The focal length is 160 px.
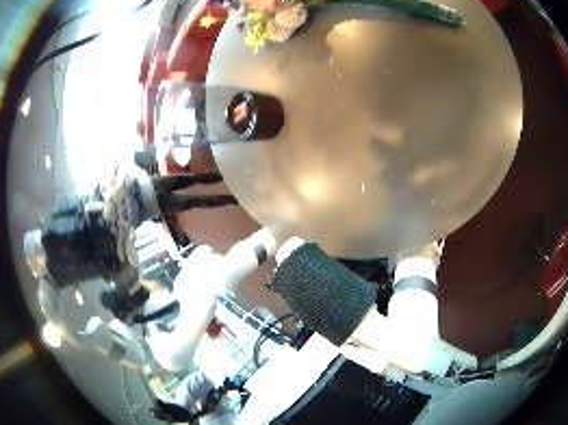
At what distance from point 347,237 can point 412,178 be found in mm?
195

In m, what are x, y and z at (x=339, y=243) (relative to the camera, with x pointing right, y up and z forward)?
(0.135, -0.080, 0.391)

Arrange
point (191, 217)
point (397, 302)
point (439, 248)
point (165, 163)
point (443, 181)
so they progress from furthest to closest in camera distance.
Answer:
point (191, 217) > point (165, 163) > point (439, 248) > point (397, 302) > point (443, 181)

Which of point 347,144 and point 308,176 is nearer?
point 347,144

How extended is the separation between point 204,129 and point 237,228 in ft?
7.07

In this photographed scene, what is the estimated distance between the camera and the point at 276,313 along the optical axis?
108.44 inches

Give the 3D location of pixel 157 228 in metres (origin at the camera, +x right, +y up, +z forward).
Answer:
(-3.815, -0.585, 4.292)

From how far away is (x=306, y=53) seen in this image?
0.815ft

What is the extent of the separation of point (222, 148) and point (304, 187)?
36.3 cm

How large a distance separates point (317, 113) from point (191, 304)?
577 millimetres

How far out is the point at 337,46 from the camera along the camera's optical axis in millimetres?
207

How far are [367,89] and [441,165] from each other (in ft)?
0.62

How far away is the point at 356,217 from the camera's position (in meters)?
0.34

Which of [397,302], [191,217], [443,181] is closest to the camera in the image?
[443,181]

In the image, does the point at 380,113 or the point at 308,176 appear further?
the point at 308,176

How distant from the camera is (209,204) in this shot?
1565 millimetres

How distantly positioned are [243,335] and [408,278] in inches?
162.20

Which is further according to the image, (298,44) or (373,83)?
(298,44)

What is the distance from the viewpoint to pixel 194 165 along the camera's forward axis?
2.51m

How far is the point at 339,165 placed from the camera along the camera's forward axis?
31.4cm

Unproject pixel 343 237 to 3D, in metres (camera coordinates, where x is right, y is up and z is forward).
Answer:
(0.141, -0.062, 0.376)

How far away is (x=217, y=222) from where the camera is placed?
2673 mm

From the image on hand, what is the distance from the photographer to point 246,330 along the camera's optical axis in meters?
3.27
